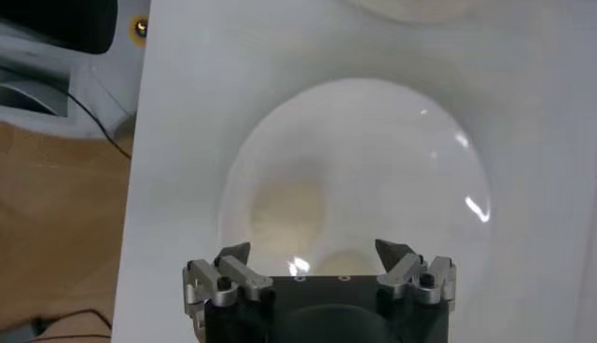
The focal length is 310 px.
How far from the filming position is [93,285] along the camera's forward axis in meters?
1.044

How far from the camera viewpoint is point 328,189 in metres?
0.346

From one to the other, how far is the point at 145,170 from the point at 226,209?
0.093m

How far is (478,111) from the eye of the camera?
1.234 ft

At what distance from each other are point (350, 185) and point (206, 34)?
0.225 metres

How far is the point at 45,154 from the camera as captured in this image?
1001 millimetres

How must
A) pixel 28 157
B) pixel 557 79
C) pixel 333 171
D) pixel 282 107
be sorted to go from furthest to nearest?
1. pixel 28 157
2. pixel 557 79
3. pixel 333 171
4. pixel 282 107

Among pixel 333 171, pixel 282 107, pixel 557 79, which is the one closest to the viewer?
pixel 282 107

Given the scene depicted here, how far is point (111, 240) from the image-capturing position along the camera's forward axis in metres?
1.047

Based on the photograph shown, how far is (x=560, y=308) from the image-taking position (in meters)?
0.410

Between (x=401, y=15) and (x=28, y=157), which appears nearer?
(x=401, y=15)

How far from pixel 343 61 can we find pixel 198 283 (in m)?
0.283

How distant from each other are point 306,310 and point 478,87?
0.364 metres

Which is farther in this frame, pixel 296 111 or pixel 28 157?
pixel 28 157

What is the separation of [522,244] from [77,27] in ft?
3.281

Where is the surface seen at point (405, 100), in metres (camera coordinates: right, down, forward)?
(0.115, -0.085, 0.339)

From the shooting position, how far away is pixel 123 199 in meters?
1.048

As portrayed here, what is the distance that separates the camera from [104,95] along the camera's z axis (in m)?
0.781

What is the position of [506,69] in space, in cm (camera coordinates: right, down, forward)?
(25.6, -13.5, 38.0)

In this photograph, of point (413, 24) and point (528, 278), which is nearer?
point (413, 24)

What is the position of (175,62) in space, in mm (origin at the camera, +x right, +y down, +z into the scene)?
(-131, -119, 319)

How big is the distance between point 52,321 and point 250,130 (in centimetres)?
117.7

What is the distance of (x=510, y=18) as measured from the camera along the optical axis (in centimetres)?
37.8
